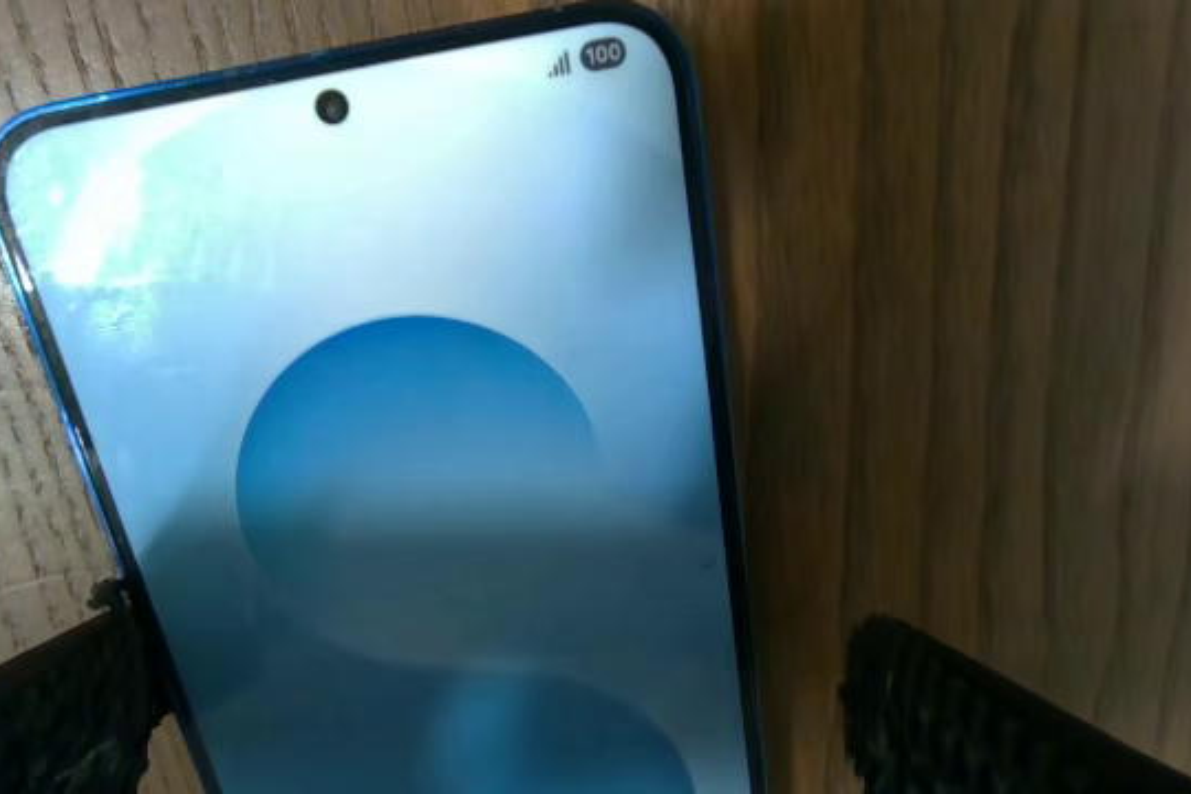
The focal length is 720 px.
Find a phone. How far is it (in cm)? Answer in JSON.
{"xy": [360, 252], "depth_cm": 7.8}
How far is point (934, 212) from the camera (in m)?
0.090
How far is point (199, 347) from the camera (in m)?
0.080
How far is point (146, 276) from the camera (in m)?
0.077
